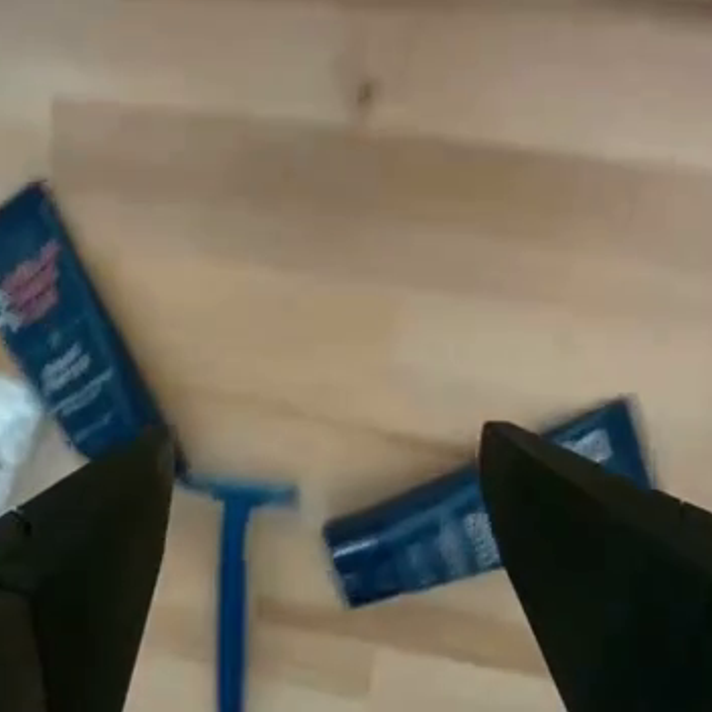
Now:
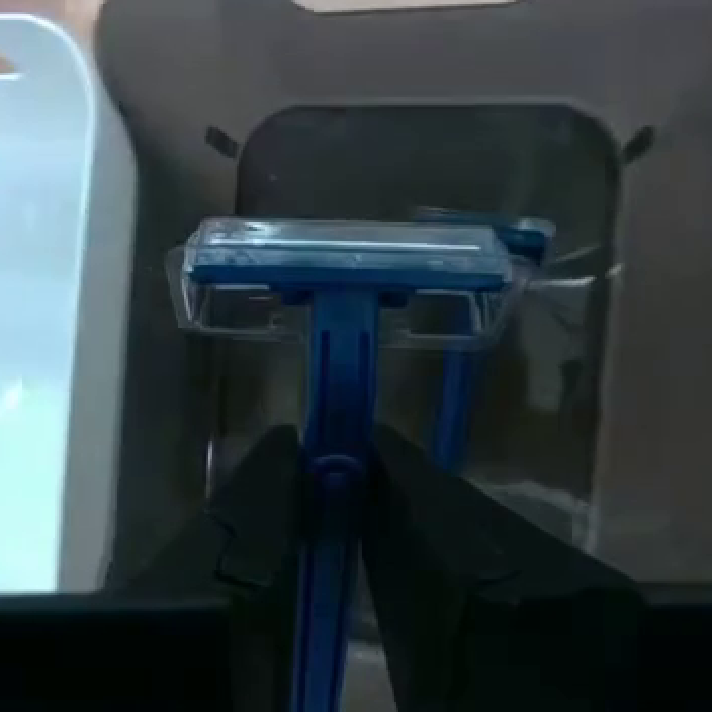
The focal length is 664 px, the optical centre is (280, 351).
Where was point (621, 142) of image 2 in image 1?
out of view
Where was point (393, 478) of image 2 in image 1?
on the gripper
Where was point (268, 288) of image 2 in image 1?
moved
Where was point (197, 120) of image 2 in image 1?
out of view
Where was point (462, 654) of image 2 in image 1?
on the gripper
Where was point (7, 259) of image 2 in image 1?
out of view
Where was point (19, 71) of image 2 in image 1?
out of view
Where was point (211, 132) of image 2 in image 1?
out of view
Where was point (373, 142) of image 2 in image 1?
out of view
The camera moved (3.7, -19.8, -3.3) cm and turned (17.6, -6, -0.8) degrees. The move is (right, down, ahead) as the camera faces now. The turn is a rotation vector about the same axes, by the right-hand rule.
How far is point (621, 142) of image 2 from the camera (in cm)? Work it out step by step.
Match in image 1: out of view, so can't triangulate
Depth by eye ~ 19.3 cm
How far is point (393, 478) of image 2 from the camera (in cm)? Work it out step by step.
Match in image 1: it moves with the camera, so can't triangulate
Depth by eye ~ 8.4 cm
